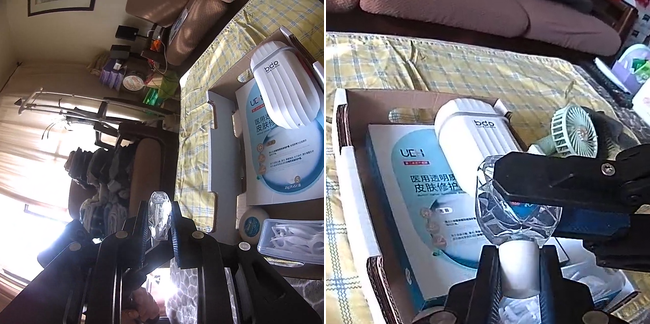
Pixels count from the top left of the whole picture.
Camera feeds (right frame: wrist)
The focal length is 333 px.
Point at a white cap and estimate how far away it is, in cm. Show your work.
Position in the image: (518, 265)
Opposite edges: (518, 240), (519, 299)
Apparent size = sqrt((519 - 518)^2 + (299 - 240)^2) = 59 px
Actual size ≈ 2.1 cm
Distance from the camera = focal length * actual size / apparent size = 333 * 2.1 / 59 = 11.9 cm
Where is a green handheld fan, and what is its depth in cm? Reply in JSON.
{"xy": [573, 131], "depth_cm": 43.4}
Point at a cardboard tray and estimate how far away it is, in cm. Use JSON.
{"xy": [356, 198], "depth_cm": 18.9}
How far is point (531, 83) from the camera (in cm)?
59.1
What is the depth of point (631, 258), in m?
0.158
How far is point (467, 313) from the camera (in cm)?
8.3
